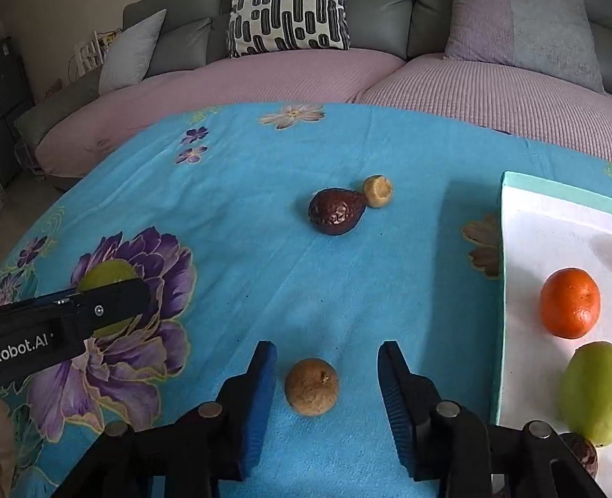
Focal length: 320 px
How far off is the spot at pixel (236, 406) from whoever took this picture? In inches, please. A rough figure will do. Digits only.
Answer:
3
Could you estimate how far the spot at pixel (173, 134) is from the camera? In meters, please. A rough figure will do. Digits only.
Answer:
0.42
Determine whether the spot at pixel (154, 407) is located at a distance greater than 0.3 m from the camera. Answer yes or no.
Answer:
No
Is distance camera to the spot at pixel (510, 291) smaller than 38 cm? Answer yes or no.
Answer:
Yes
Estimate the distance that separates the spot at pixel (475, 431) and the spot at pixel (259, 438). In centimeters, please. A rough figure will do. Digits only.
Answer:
6
